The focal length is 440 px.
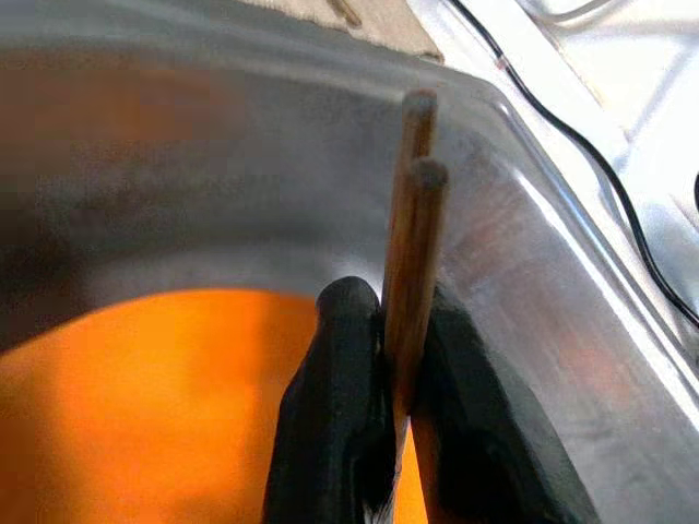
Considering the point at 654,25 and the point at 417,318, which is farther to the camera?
the point at 654,25

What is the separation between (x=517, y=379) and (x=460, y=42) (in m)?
0.335

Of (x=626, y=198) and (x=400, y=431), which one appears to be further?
(x=626, y=198)

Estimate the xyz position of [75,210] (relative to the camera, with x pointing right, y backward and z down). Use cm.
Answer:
(-11.3, -18.4, -1.7)

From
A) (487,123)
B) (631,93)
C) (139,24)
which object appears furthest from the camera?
(631,93)

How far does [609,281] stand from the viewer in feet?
0.914

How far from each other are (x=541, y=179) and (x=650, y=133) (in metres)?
0.123

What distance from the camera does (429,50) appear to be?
0.967ft

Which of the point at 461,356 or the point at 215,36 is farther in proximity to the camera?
the point at 215,36

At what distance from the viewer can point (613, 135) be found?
349 millimetres

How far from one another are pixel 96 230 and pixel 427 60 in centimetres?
21.8

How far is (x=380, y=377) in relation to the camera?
0.218ft

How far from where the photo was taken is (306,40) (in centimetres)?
20.7

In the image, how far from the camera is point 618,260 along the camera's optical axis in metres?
0.290

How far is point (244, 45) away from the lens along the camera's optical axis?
0.581ft

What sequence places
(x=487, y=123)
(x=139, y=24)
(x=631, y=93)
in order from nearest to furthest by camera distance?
1. (x=139, y=24)
2. (x=487, y=123)
3. (x=631, y=93)

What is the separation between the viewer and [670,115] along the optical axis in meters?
0.331

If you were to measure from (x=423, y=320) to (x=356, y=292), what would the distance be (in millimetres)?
16

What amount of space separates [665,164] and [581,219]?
106 mm

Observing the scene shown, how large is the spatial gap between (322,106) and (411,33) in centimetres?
11.6

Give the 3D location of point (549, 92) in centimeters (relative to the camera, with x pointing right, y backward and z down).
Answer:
(17.3, -37.2, -13.5)

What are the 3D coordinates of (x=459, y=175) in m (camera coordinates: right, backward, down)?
(0.077, -0.299, -0.052)

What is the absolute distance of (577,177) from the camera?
33.0cm
